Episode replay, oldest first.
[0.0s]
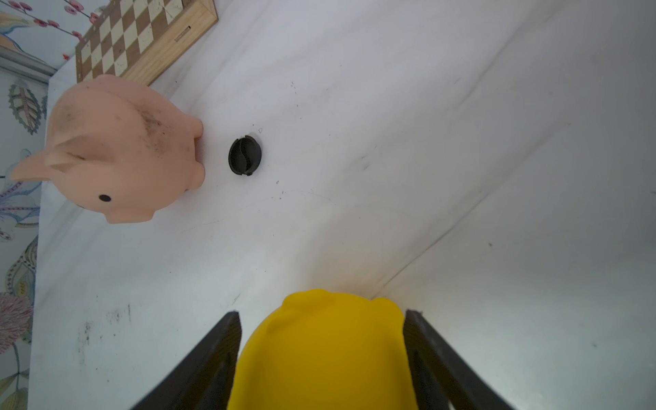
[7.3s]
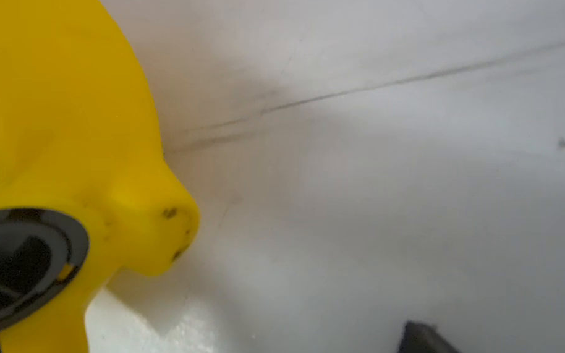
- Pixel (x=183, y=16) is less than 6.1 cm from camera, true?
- no
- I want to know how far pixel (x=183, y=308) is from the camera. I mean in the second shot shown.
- 13.0 cm
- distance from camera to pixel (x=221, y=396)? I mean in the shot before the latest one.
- 8.1 cm
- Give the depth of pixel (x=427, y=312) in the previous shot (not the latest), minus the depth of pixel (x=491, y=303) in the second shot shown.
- 3.9 cm
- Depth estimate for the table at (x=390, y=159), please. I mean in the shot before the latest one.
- 16.7 cm
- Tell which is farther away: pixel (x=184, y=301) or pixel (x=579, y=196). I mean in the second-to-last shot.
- pixel (x=184, y=301)
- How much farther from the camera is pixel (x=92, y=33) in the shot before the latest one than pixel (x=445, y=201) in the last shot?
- 21.5 cm
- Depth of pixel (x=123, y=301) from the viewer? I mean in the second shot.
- 13.6 cm
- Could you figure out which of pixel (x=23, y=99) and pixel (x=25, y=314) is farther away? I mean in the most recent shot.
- pixel (x=25, y=314)
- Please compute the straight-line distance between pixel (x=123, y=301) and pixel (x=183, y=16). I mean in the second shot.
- 9.1 cm
